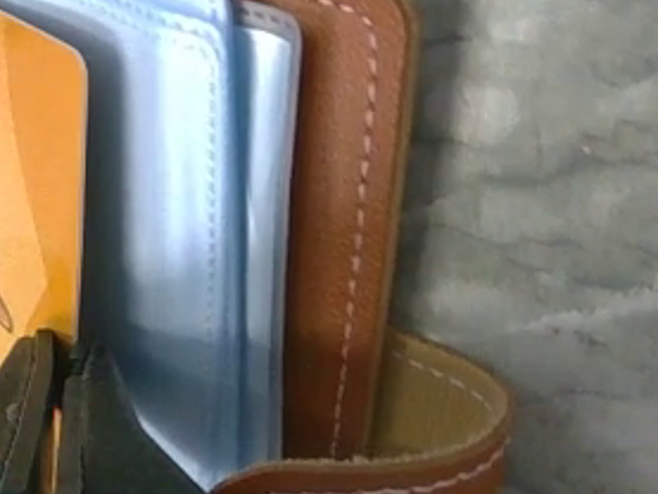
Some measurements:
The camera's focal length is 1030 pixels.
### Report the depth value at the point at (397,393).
0.13m

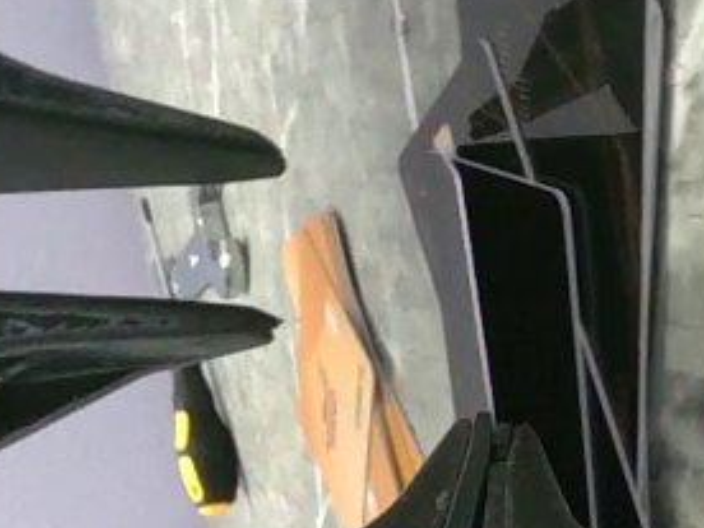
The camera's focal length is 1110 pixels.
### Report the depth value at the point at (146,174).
0.22m

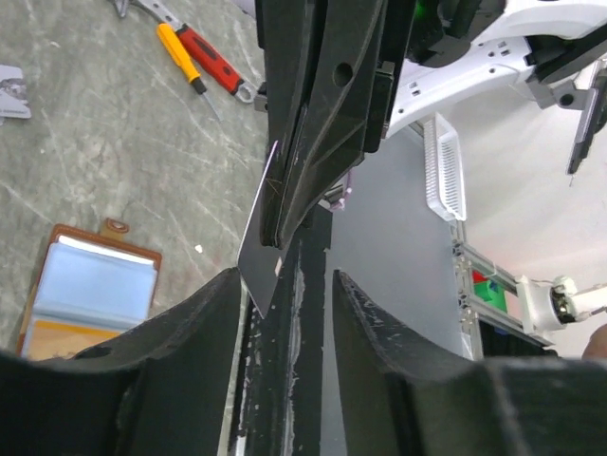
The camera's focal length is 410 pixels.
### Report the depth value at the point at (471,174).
1.61m

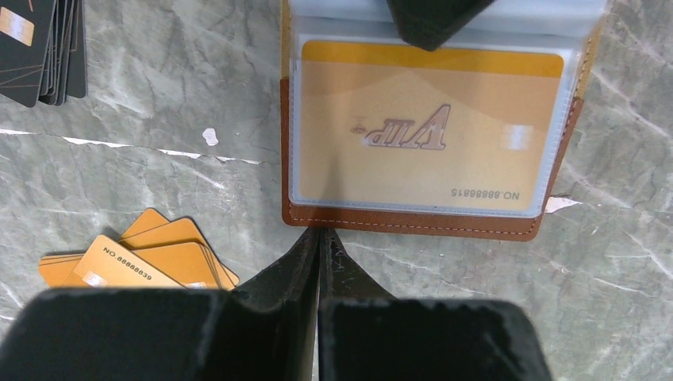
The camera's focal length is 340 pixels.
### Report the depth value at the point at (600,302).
0.16m

